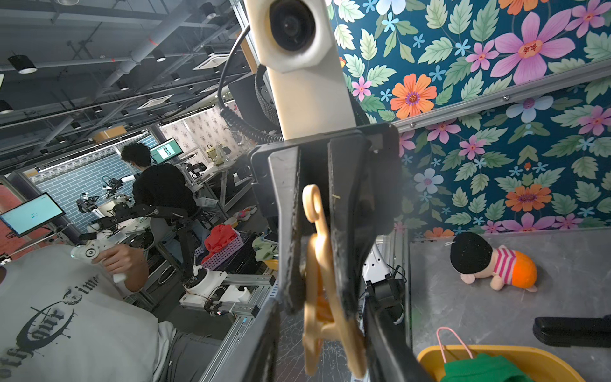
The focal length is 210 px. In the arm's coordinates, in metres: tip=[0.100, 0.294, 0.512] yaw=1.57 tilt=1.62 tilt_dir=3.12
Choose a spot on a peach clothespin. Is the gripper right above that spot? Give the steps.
Peach clothespin: at (317, 258)
Spot straight below the gripper: (316, 308)
Offset right in the picture: about 0.008 m
Offset up in the picture: about 0.002 m
Picture right, in the arm's axes = (cos(yaw), sin(yaw)) = (cos(1.57), sin(1.57)) = (0.001, 1.000)
Picture up, in the arm's axes = (-sin(yaw), cos(yaw)) = (-1.000, 0.001)
Move = offset right * picture right + offset up * picture up = 0.008 * (0.001, 1.000) + 0.002 * (-1.000, 0.001) = (-0.002, 0.008) m
New position = tip + move = (0.100, 0.294) + (-0.002, 0.008) = (0.098, 0.302) m
Distance to move = sqrt((-0.002)^2 + 0.008^2) = 0.008 m
Lined up (within 0.02 m)? 0.008 < 0.02, so yes
